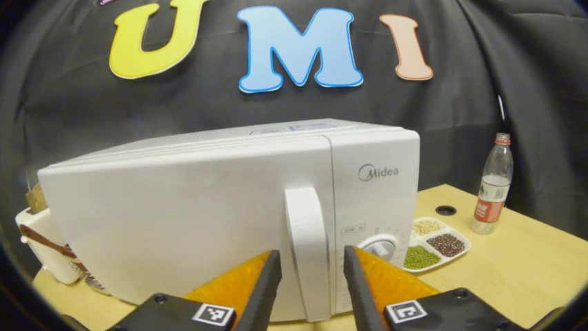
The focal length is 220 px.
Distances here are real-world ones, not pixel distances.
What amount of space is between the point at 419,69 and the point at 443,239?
64.7 centimetres

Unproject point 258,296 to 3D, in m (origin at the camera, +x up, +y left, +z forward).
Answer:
(-0.071, 0.018, 0.087)

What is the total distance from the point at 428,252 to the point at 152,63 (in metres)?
0.833

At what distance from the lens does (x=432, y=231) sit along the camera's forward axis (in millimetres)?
373

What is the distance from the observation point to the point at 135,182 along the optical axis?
0.140 m

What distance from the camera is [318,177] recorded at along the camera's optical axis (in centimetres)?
15.6

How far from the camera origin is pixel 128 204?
0.472ft

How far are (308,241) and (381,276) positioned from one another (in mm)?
54

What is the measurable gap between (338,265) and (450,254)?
27.0 cm

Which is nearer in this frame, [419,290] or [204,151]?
[419,290]

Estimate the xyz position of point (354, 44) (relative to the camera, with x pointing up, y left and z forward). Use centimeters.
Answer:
(43.3, -18.6, 57.8)

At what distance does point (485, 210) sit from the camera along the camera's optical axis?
12.31 inches

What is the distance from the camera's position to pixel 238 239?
16.2cm

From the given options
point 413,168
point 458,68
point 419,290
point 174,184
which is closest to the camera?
point 419,290

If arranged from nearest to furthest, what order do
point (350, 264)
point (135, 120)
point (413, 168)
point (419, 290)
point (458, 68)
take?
point (419, 290) < point (350, 264) < point (413, 168) < point (135, 120) < point (458, 68)

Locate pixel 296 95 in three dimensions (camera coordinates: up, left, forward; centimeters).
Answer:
(22.0, -0.6, 58.0)

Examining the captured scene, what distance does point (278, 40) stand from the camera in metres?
0.534

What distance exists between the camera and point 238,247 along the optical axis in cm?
16.4

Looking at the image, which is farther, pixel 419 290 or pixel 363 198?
pixel 363 198

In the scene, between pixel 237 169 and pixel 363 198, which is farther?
pixel 363 198

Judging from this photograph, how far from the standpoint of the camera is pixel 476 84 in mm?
636

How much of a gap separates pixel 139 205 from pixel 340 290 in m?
0.214

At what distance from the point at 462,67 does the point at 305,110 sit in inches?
28.54
